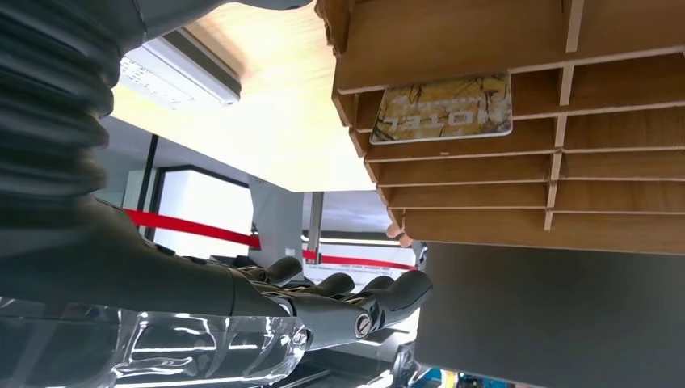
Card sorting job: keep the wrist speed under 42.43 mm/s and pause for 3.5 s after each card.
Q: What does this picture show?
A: It shows a dark robotic hand near a slotted wooden rack that holds a patterned card.
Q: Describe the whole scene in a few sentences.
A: A dark robotic hand with several fingers reaches in from the left, with a clear, shiny plastic-like part along the bottom edge. At the upper right is a brown wooden rack divided into slots, with a patterned card resting in one of them. Behind them are a pale wood surface, a dark grey panel, red straps and a bright window-like area.
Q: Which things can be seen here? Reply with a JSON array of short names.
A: ["dark robotic hand", "clear plastic-like part", "slotted wooden rack", "patterned card", "pale wood surface", "white device", "red straps", "dark grey panel"]
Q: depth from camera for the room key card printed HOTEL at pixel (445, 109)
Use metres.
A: 0.140 m
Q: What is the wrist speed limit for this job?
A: 42.43 mm/s
